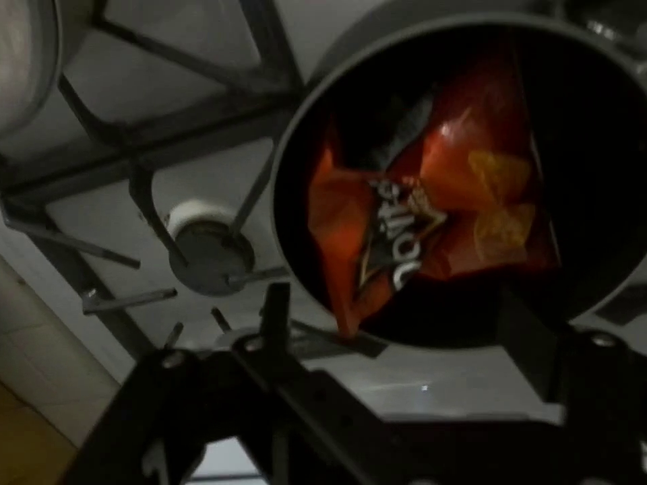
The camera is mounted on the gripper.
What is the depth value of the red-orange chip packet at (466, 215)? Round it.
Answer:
24 cm
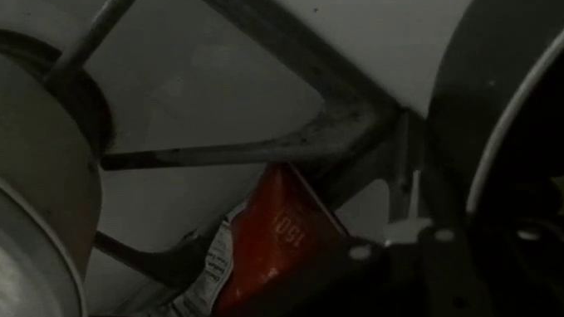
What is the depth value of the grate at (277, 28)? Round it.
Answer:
23 cm
